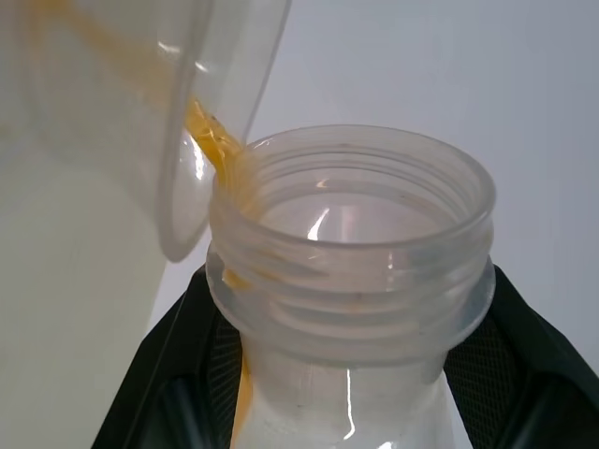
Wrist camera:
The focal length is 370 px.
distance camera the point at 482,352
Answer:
7.0cm
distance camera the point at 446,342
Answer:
6.8cm
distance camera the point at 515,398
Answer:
6.3cm
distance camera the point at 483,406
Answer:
7.0cm
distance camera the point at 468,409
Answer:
7.4cm
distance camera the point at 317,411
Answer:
8.4cm
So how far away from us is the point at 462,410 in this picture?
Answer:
7.6cm
